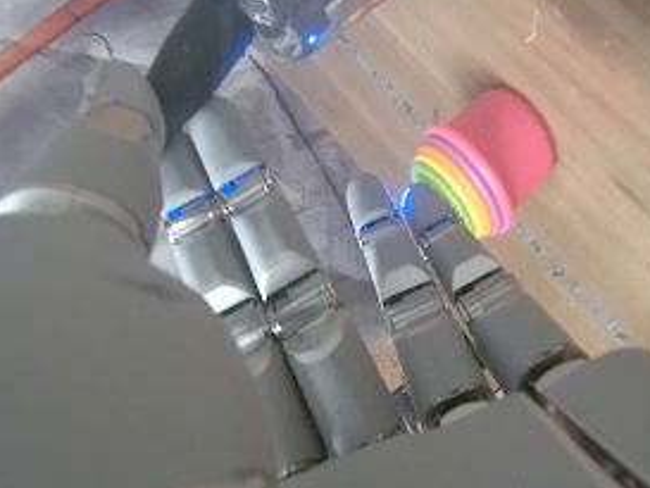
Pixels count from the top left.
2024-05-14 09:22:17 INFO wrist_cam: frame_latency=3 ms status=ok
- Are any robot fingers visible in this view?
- Yes, several robot fingers are in view.
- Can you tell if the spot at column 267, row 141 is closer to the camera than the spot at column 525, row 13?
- No
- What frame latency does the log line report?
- 3 ms
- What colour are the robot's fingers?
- Grey
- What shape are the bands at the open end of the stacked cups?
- Round, like rings
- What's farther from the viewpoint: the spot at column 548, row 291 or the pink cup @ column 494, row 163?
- The spot at column 548, row 291
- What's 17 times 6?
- 102
